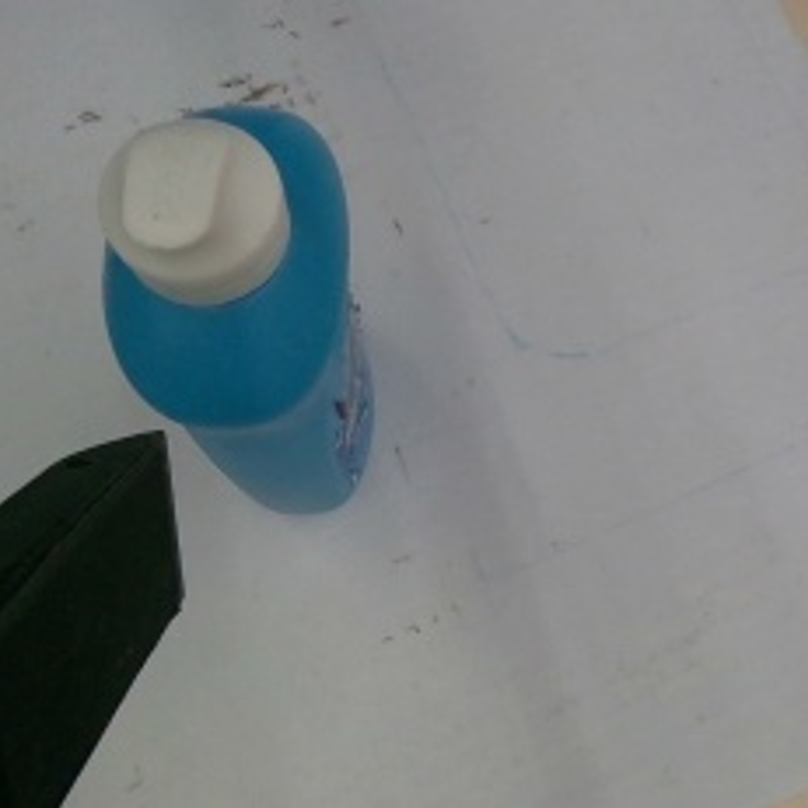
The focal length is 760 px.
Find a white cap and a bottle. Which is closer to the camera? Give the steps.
White cap: pixel (197, 225), depth ≈ 12.4 cm
Bottle: pixel (232, 313), depth ≈ 14.9 cm
Comparison: 12.4 < 14.9
Answer: white cap
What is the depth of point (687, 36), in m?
0.375
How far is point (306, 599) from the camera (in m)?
0.301
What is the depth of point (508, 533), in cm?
31.2
